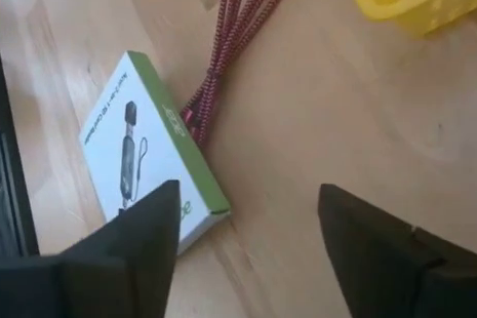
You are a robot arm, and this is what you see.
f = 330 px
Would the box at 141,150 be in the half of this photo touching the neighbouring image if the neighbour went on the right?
no
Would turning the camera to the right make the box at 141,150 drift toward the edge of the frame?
yes
